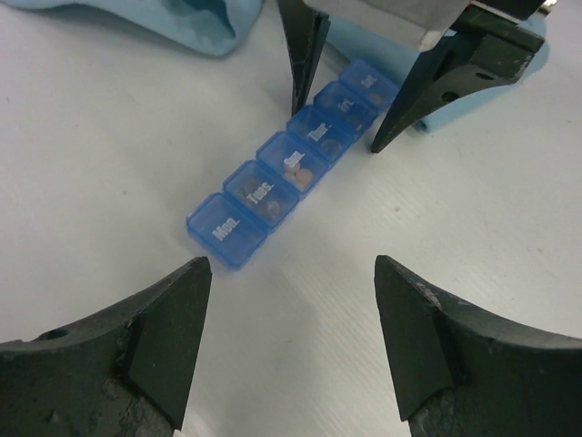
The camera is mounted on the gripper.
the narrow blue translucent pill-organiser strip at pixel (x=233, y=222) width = 1.6 in
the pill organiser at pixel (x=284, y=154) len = 1.5 in
